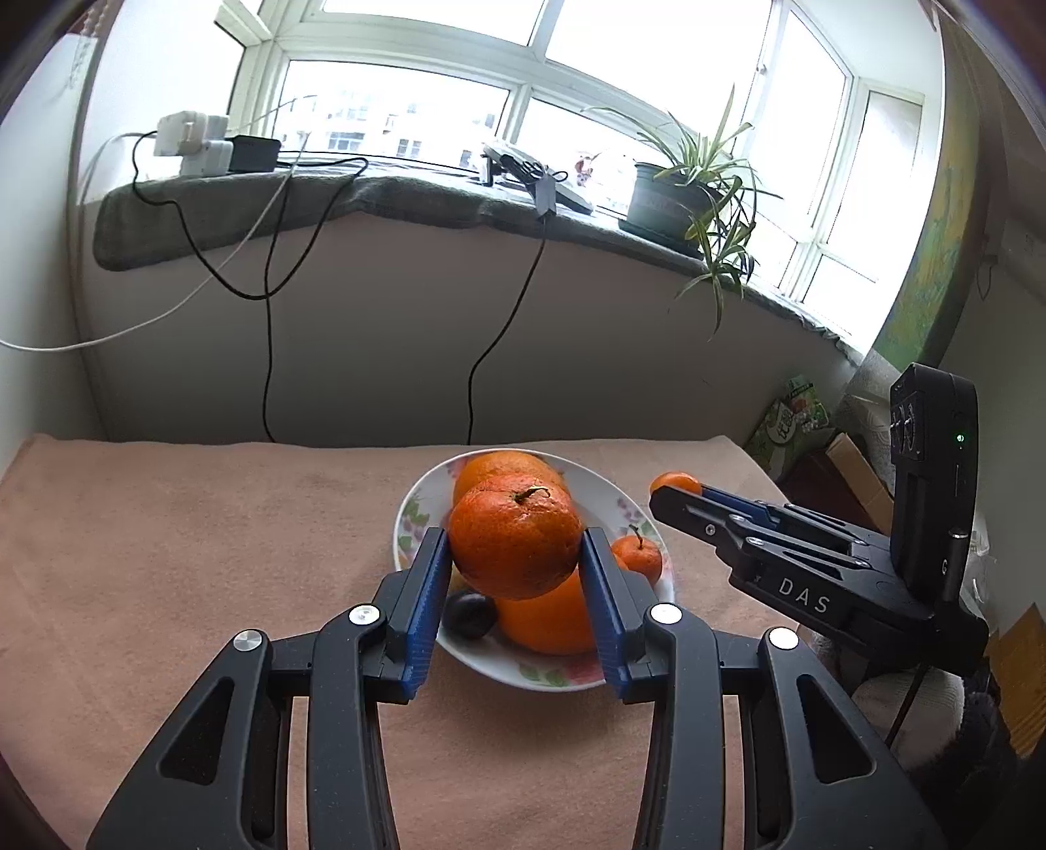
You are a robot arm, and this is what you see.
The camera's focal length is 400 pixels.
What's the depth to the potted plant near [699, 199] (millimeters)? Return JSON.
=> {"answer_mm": 420}
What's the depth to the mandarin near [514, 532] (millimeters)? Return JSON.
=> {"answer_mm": 104}
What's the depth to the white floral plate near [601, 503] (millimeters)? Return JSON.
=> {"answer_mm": 293}
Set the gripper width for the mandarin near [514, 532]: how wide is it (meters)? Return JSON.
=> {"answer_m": 0.038}
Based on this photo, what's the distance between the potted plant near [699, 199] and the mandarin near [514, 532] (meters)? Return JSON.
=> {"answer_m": 0.518}
